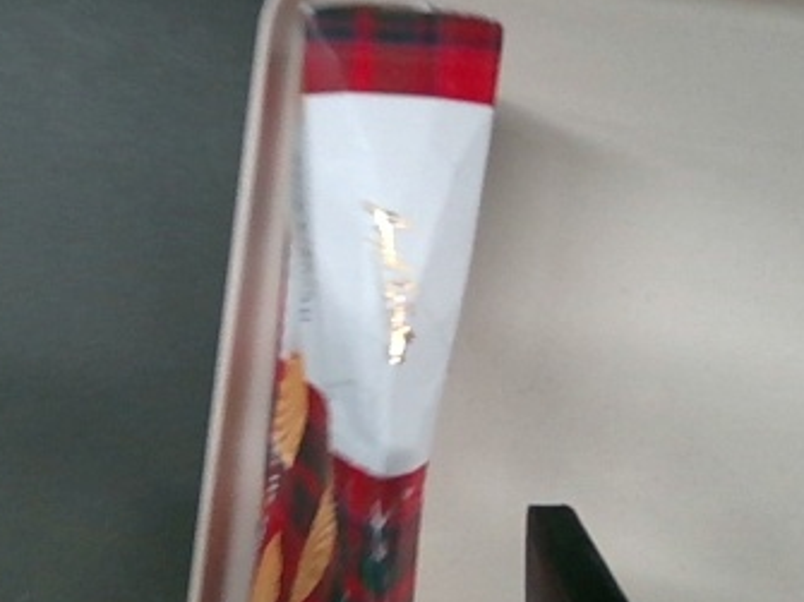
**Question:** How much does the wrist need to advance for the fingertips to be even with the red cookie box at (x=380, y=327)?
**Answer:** 2.0 centimeters

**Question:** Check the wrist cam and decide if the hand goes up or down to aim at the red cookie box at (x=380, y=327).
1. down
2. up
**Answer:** 2.

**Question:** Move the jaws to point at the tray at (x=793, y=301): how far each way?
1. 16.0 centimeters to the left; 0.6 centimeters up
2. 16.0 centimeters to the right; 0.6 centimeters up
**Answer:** 2.

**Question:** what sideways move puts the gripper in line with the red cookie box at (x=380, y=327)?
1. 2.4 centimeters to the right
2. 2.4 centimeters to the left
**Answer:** 1.

